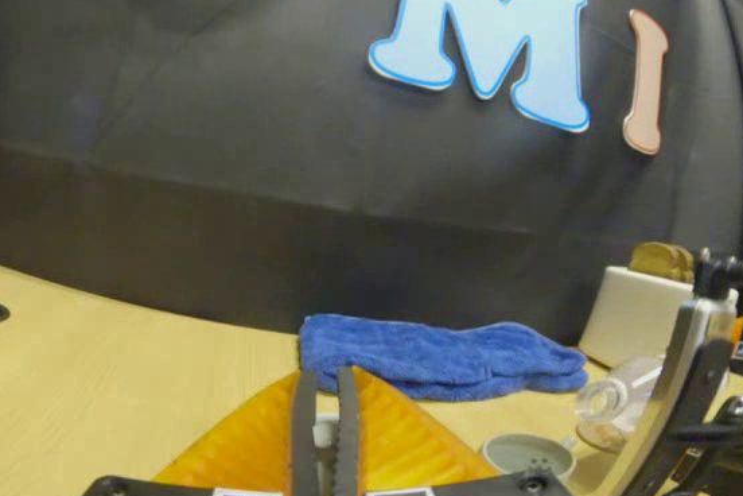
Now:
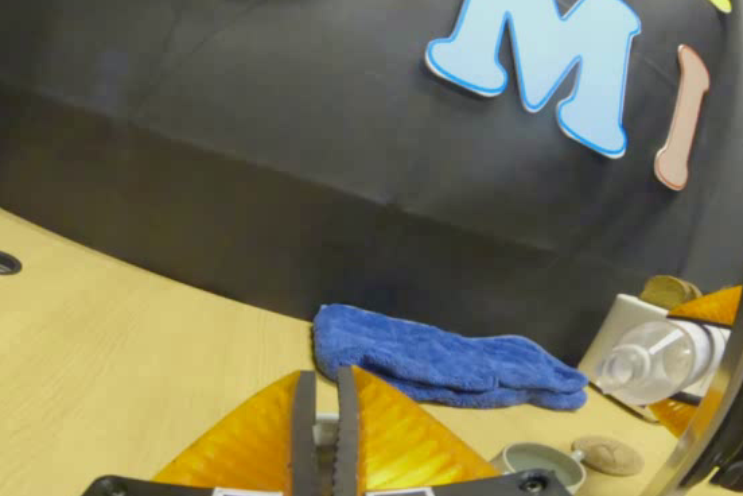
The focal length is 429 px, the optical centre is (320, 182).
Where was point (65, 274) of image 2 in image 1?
[52, 315]
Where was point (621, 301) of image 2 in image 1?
[610, 273]
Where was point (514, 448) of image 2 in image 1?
[500, 439]
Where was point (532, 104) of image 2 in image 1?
[484, 91]
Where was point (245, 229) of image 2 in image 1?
[219, 252]
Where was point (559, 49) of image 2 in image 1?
[505, 32]
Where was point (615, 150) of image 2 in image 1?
[579, 124]
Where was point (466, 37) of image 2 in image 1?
[408, 34]
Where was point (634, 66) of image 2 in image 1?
[586, 38]
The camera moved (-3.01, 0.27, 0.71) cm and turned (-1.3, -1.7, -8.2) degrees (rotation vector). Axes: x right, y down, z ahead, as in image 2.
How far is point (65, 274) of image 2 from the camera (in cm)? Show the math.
Same point in image 1: (52, 315)
Lens distortion: too large to triangulate
Depth ≈ 38.0 cm
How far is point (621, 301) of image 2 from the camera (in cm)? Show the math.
Same point in image 1: (610, 273)
Lens distortion: too large to triangulate
Depth ≈ 53.0 cm
